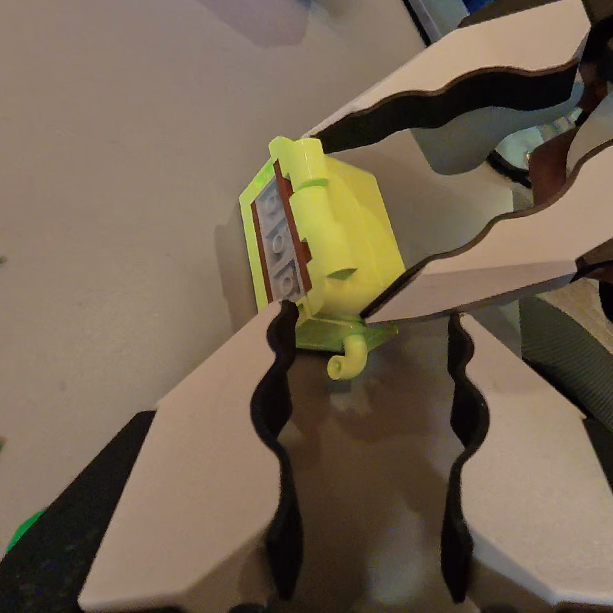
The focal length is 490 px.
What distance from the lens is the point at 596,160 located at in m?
0.14

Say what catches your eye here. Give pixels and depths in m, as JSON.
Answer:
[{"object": "block", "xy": [354, 219], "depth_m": 0.167}]

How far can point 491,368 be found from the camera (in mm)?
100

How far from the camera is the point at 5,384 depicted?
126mm

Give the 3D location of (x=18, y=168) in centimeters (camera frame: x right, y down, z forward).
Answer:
(-7.7, -3.6, 15.6)

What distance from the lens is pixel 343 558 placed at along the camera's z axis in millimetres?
145

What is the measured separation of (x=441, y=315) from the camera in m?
0.15

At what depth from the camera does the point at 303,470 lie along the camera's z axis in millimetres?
154

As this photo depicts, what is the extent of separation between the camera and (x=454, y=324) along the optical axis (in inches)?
4.75

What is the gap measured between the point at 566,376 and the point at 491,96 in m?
0.24

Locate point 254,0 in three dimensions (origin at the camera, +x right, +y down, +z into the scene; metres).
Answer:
(-0.021, -0.152, 0.275)

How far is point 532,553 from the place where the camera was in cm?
6.0
